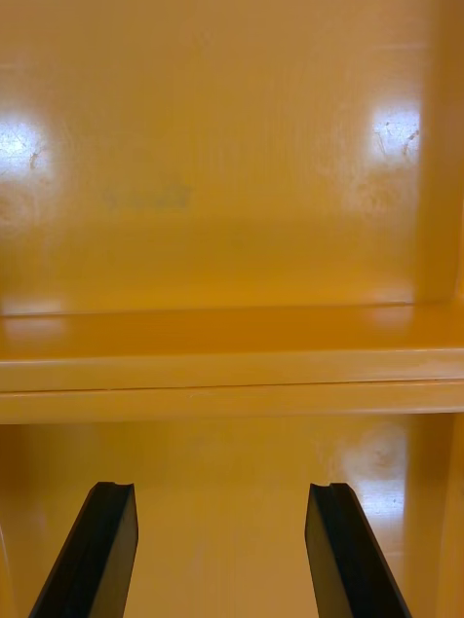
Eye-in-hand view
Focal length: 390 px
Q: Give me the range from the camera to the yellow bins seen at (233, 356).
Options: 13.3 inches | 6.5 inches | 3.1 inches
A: 6.5 inches
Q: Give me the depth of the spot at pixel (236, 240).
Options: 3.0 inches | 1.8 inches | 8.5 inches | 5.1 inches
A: 8.5 inches
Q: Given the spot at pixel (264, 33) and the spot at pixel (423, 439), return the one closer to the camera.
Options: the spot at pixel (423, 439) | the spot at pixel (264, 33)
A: the spot at pixel (264, 33)
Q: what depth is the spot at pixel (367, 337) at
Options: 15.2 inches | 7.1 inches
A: 7.1 inches
